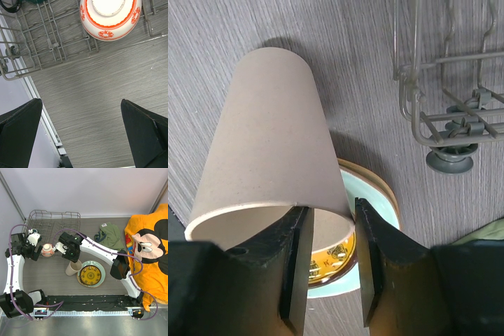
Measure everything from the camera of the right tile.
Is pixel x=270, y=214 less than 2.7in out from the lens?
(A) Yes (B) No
(B) No
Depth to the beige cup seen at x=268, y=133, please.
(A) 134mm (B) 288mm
(A) 134mm
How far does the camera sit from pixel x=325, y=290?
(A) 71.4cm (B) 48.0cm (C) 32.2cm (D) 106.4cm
(C) 32.2cm
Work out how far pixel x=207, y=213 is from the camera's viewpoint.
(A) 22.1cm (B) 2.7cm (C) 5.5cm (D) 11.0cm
(D) 11.0cm
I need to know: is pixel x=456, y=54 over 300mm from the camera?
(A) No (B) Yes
(A) No
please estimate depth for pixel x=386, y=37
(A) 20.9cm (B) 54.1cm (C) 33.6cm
(A) 20.9cm
